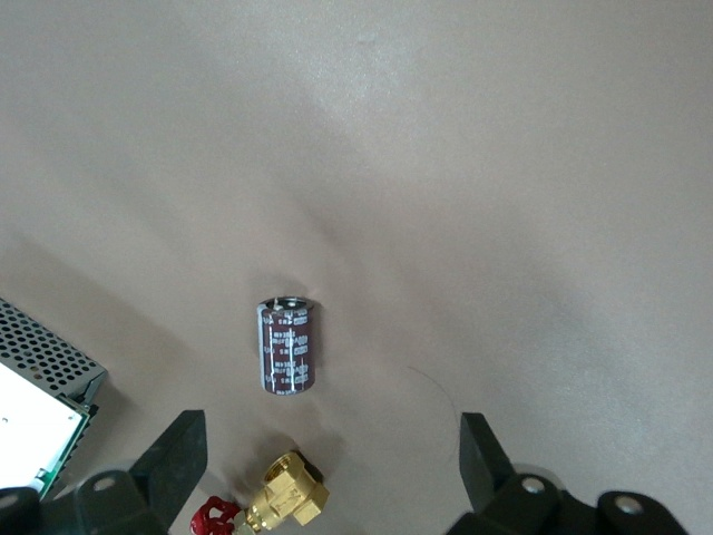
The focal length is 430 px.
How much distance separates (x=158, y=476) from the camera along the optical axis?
117 mm

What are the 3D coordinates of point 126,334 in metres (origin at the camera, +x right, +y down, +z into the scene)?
(-0.142, 0.038, 0.261)

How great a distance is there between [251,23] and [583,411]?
27.3cm

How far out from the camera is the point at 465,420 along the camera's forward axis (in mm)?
142

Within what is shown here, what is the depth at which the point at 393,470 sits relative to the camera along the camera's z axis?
10.36 inches

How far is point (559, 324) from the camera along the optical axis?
23.3 cm

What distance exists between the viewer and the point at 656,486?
24.8 centimetres

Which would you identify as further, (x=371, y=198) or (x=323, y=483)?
(x=323, y=483)

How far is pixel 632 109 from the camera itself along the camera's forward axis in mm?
205

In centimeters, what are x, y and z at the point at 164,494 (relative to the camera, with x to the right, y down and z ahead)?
(-5.5, 6.2, 12.0)

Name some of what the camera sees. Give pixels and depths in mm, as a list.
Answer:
- dark capacitor (286, 344): 221 mm

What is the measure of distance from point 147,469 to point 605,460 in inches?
9.67

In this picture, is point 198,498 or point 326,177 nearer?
point 326,177

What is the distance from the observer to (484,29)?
20.4 centimetres

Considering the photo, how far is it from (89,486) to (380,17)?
21.7cm

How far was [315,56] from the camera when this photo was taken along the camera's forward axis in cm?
21.5

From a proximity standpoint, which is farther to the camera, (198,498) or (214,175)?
(198,498)

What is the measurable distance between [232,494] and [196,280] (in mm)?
143
